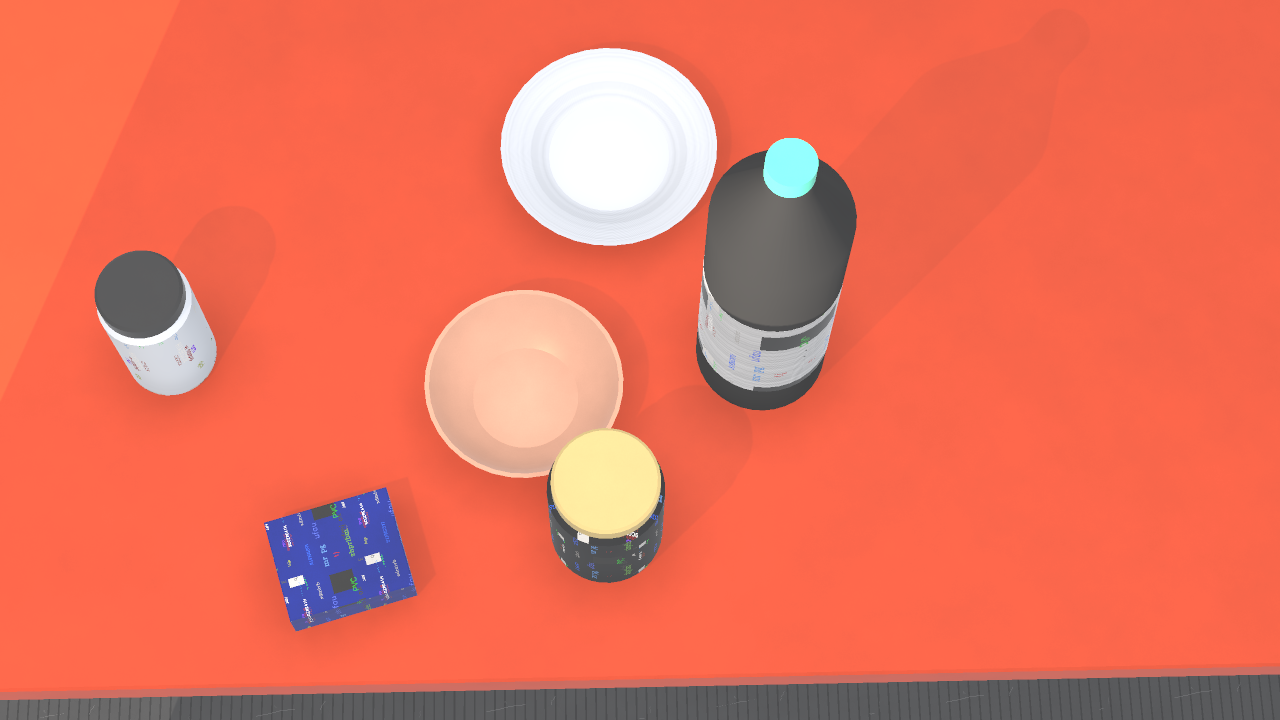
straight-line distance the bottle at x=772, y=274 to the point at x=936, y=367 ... 0.27 m
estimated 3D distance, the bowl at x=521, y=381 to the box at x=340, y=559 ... 0.18 m
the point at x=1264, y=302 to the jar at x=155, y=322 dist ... 0.75 m
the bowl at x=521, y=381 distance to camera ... 1.59 m
